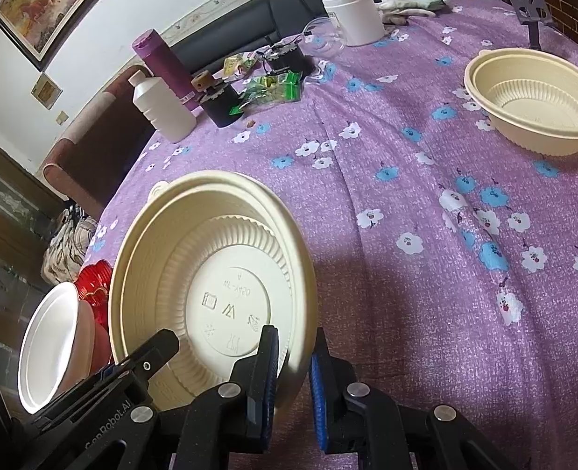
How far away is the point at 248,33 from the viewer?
123.6cm

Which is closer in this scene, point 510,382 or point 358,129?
point 510,382

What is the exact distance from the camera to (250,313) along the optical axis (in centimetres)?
16.2

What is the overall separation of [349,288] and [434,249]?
6.5 centimetres

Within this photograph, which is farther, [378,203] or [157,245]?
[378,203]

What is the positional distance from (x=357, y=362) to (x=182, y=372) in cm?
11.4

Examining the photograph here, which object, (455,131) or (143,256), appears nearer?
(143,256)

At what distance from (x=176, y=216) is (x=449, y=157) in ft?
0.71

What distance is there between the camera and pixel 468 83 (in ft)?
0.62

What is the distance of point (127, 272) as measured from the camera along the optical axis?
0.555ft

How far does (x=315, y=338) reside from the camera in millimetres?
101

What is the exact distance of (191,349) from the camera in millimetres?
174

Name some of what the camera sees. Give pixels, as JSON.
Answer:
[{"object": "smaller cream bowl", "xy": [538, 97]}]

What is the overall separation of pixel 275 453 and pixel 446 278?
0.16 metres

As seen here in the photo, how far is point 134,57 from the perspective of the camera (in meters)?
1.52

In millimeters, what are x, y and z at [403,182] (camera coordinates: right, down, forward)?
(93, -44, 220)

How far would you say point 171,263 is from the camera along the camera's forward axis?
0.605 feet

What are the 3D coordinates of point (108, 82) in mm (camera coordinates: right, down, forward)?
(-1360, -1195, 1651)
